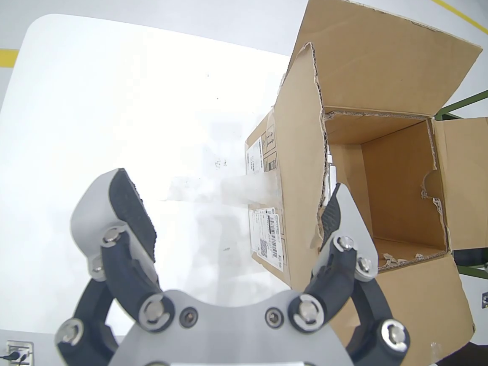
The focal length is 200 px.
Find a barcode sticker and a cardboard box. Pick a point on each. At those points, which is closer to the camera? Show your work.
Barcode sticker: at (266, 242), depth ~ 30.6 cm
Cardboard box: at (368, 81), depth ~ 26.4 cm
Depths: 26.4 < 30.6
Closer: cardboard box
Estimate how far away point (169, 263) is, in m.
0.358
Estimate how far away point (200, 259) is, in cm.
37.1
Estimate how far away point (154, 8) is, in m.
1.051
